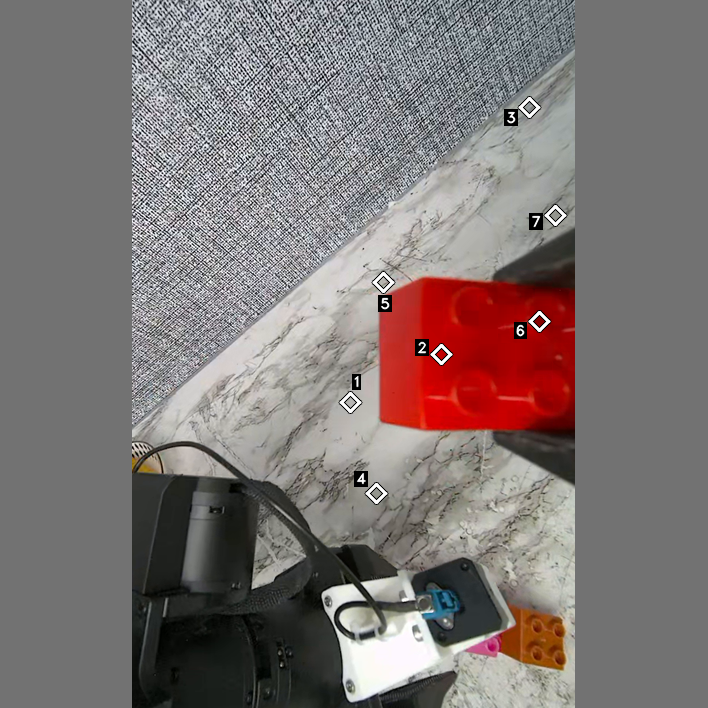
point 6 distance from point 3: 24 inches
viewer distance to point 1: 19 inches
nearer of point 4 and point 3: point 4
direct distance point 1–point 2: 16 inches
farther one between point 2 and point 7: point 7
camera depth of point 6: 3 inches
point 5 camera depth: 22 inches
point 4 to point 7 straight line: 14 inches
